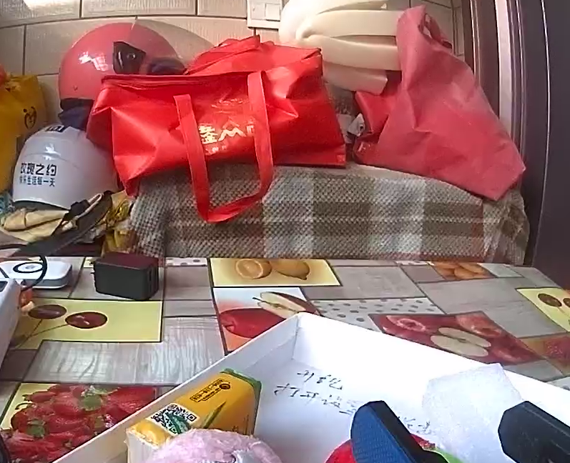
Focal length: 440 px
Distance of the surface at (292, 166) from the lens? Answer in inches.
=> Approximately 28.3 inches
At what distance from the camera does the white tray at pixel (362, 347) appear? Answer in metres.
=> Approximately 0.314 metres
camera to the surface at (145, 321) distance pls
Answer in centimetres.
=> Approximately 39.6 centimetres
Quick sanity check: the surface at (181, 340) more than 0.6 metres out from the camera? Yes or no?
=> No
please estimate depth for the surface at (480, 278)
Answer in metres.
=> Approximately 0.602 metres
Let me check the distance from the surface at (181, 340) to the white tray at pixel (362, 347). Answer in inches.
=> Approximately 6.1 inches
